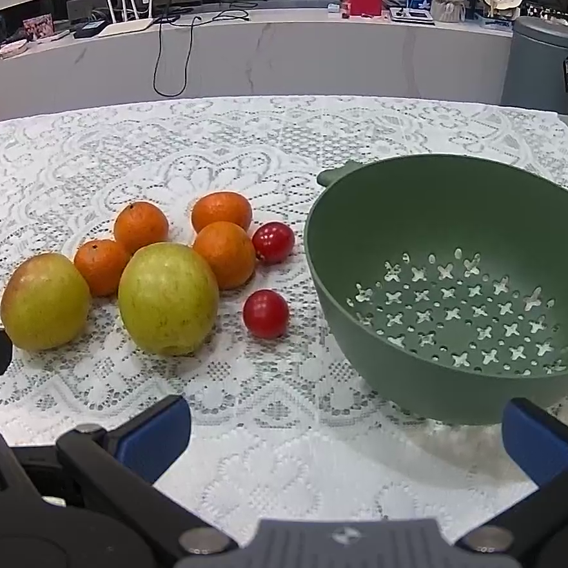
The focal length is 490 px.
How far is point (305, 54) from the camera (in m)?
1.52
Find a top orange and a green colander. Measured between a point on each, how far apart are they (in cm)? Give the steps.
Top orange: pixel (224, 205), depth ≈ 35.5 cm
Green colander: pixel (471, 287), depth ≈ 35.5 cm
Difference across the image ≈ 19.6 cm
Depth difference = 35.5 − 35.5 = 0.0 cm
Distance = √(difference across the image² + depth difference²) = √(19.6² + 0.0²) = 19.6 cm
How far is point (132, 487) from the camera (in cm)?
6.7
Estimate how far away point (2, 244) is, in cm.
37.7
